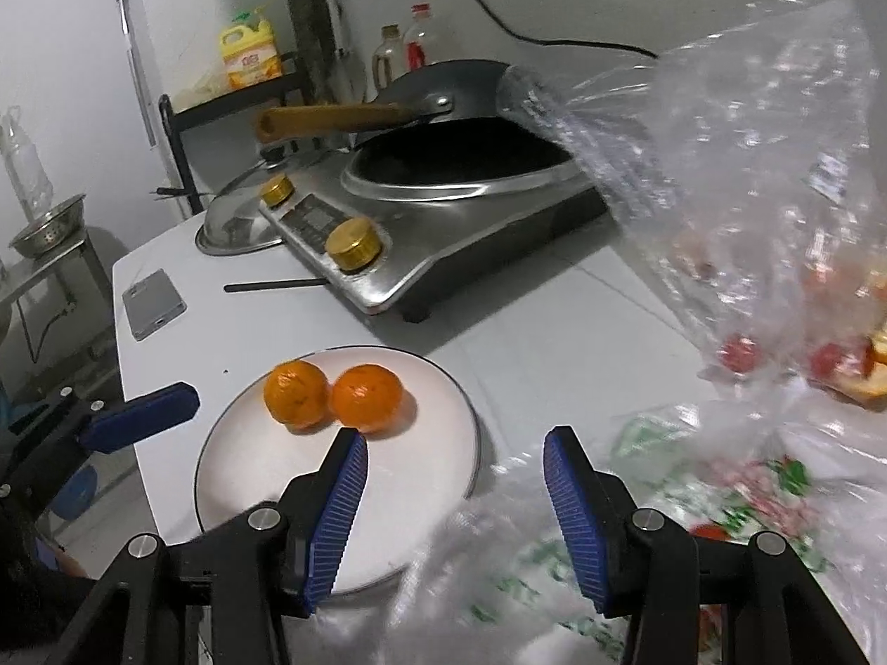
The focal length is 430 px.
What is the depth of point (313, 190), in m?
0.447
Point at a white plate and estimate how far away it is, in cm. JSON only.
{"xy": [424, 466], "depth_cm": 24.3}
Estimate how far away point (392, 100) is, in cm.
47.4
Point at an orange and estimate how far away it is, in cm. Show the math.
Pixel: (365, 400)
Edges: (333, 384), (398, 410)
Apparent size = sqrt((398 - 333)^2 + (410 - 384)^2) = 70 px
Real size: about 4.3 cm
Depth = focal length * real size / apparent size = 430 * 4.3 / 70 = 26.4 cm
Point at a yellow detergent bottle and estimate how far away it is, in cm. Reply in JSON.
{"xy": [248, 48], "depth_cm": 82.2}
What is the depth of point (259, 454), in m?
0.261
